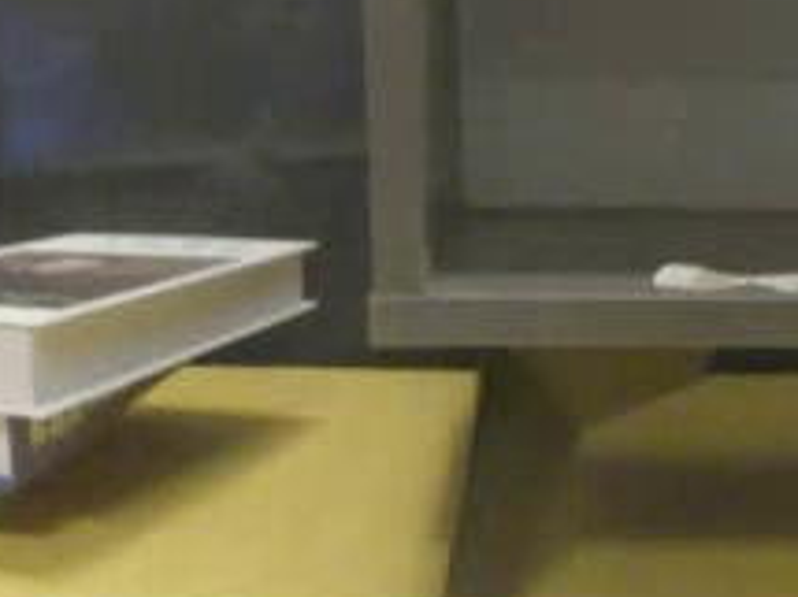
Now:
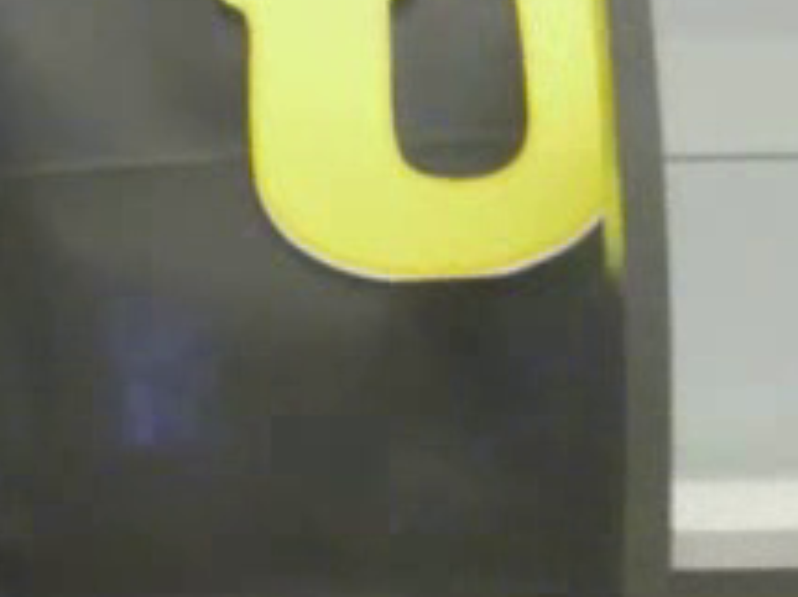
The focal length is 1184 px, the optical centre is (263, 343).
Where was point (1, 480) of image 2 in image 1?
out of view
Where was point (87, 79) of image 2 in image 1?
out of view
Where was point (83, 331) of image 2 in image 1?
out of view
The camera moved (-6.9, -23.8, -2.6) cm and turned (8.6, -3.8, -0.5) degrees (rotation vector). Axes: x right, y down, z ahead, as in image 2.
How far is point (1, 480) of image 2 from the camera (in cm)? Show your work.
Match in image 1: out of view, so can't triangulate
Estimated depth ~ 95.8 cm
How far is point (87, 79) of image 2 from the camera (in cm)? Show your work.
Match in image 1: out of view, so can't triangulate
Estimated depth ~ 94.1 cm
